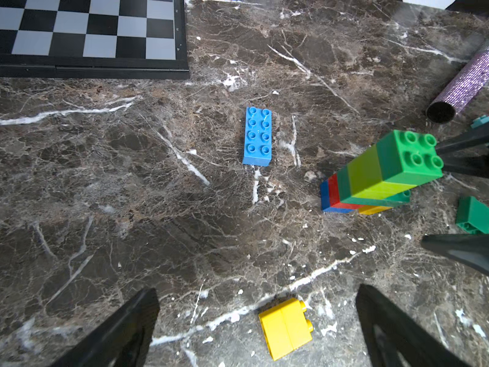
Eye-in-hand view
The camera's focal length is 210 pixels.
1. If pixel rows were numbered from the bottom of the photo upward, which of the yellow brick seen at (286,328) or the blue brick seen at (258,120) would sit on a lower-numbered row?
The yellow brick
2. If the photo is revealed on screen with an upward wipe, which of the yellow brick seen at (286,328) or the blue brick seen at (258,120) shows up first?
The yellow brick
